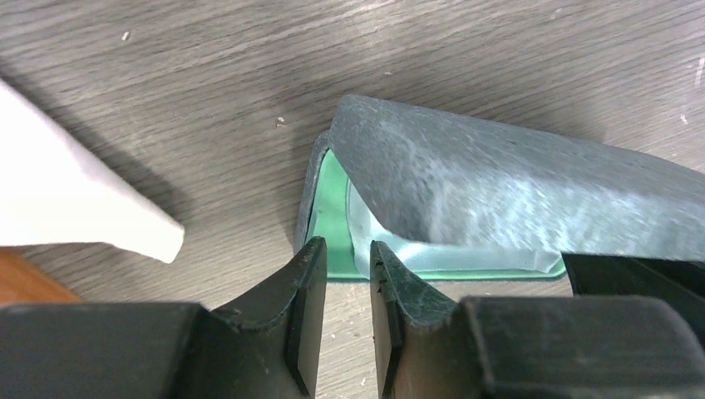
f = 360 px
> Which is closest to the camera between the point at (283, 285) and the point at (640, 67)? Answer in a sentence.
The point at (283, 285) is the nearer one.
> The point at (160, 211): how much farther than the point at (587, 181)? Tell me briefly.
Roughly 4.9 centimeters farther from the camera.
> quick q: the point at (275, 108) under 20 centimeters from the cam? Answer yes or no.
Yes
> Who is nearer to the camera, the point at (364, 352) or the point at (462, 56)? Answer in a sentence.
The point at (462, 56) sits closer.
